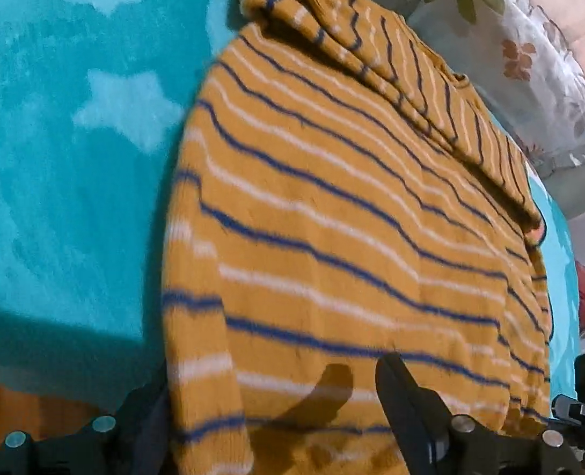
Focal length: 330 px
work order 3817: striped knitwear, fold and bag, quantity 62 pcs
Q1. closest to cam between the floral pillow at (519,50) and the spot at (144,190)?
A1. The spot at (144,190) sits closer.

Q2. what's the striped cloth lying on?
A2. the striped cloth is lying on a teal fabric surface with pale star shapes.

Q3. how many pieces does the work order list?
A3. 62 pcs

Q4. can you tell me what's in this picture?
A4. a mustard-orange fabric item with dark and light stripes is spread out and partly folded on star-patterned teal fabric, with a floral fabric item in the top right corner and dark gripper parts at the bottom.

Q5. How far back from the lens is the yellow sweater at (342,233)?
A5. Around 174 mm.

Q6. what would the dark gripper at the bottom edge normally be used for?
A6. grabbing and holding things

Q7. Which is the more faraway one, the spot at (343,463) or the spot at (1,312)?
A7. The spot at (343,463), it's more distant.

